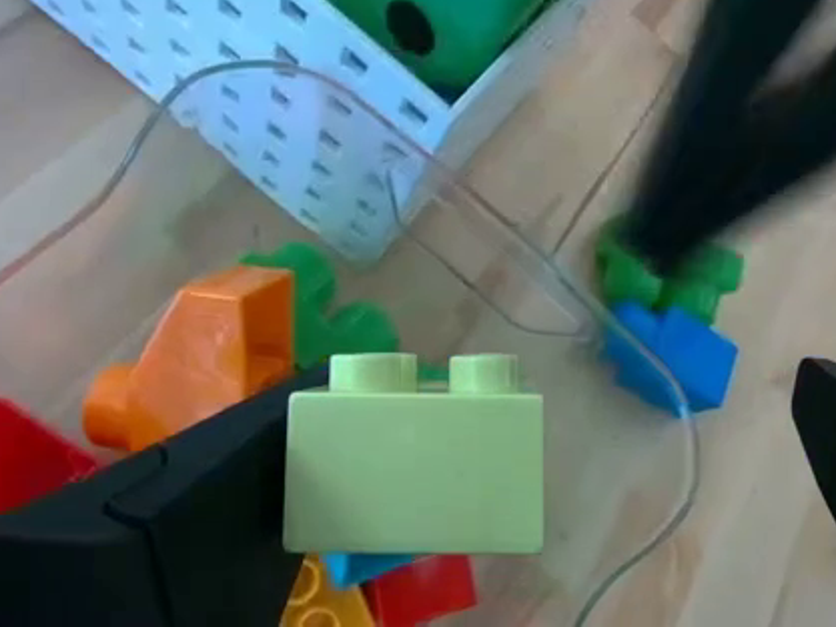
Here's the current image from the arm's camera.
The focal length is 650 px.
I need the width of the light green brick @ 415,465. [cm]
3
What distance separates the blue brick @ 696,353 from the camera (cm)?
28
Compute the depth of the light green brick @ 415,465 in camera coordinates. [cm]
8
